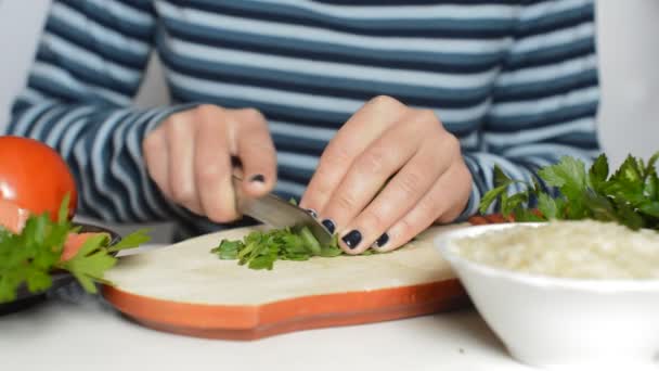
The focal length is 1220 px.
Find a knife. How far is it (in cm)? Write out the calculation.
Pixel: (280, 214)
Opposite edges: (236, 193), (333, 238)
Span in the image = √((333 - 236)² + (238 - 193)²) = 107 px
Physical span ≈ 6.8 cm
Depth = focal length × physical span / span in the image = 1220 × 6.8 / 107 = 77.5 cm
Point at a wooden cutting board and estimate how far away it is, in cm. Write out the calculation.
Pixel: (279, 290)
Opposite edges: (103, 293), (461, 286)
Span in the image = √((461 - 103)² + (293 - 286)²) = 358 px
Physical span ≈ 20.2 cm
Depth = focal length × physical span / span in the image = 1220 × 20.2 / 358 = 68.8 cm
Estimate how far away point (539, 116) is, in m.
1.10
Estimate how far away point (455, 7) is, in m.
1.07
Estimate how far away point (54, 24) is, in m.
1.11
